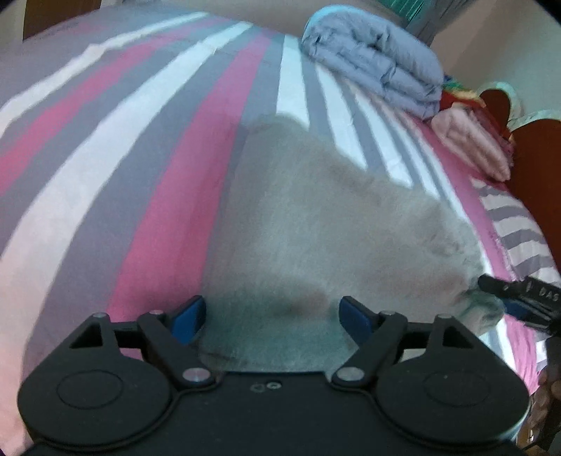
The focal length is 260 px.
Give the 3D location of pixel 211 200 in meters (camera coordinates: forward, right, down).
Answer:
(0.223, -0.052, -0.032)

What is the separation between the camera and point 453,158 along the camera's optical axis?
73.3 centimetres

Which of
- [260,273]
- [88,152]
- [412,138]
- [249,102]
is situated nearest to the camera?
[260,273]

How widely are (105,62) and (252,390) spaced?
1.703 ft

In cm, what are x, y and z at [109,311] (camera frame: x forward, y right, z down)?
(13.8, -10.4, 4.7)

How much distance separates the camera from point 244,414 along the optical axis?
0.047 meters

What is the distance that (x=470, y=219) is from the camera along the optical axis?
48.7 centimetres

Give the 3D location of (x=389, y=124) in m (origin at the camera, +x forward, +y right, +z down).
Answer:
(0.578, 0.309, -0.294)

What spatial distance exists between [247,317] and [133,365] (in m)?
0.090

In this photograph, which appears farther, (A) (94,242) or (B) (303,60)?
(B) (303,60)

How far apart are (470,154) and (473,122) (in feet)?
0.483

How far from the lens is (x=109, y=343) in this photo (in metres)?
0.069

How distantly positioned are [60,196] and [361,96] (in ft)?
2.466

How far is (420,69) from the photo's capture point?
0.647 metres

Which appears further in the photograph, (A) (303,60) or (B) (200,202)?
(A) (303,60)

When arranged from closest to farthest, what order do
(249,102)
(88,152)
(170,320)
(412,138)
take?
1. (170,320)
2. (88,152)
3. (249,102)
4. (412,138)

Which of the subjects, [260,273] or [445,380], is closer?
[445,380]

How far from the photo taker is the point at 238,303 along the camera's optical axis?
0.145 metres

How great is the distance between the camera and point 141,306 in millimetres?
150

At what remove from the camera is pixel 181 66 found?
0.370 metres

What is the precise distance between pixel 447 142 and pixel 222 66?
2.884 feet

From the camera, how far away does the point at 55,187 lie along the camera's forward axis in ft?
0.535

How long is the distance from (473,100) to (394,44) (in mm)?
398
